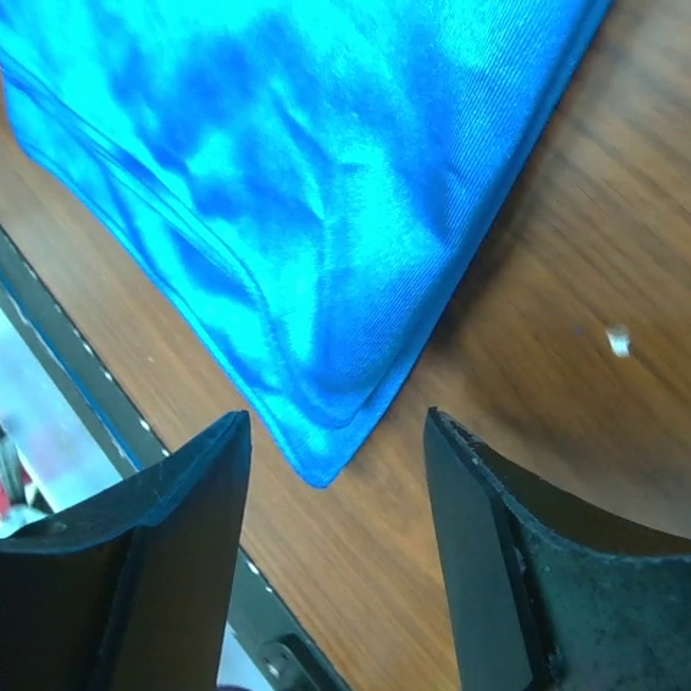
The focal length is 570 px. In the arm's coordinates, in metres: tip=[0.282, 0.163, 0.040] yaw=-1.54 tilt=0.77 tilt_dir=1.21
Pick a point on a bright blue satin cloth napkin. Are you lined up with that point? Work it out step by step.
Bright blue satin cloth napkin: pixel (303, 164)
Where the gripper would land if it went straight down: (388, 384)
Gap right in the image ≈ -0.034 m
Gap up in the image ≈ 0.056 m
Image right, in the arm's axes = (cos(yaw), sin(yaw)) = (cos(-1.54), sin(-1.54)) = (0.031, -1.000)
Image up, in the arm's axes = (-sin(yaw), cos(yaw)) = (1.000, 0.031)
Move = gap right · image right + gap up · image up = -0.034 · (0.031, -1.000) + 0.056 · (1.000, 0.031) = (0.055, 0.036) m
New position = tip + move = (0.282, 0.163) + (0.055, 0.036) = (0.337, 0.199) m
Length of the move = √(0.055² + 0.036²) = 0.066 m
Lined up (within 0.02 m)? 0.066 ≥ 0.02, so no
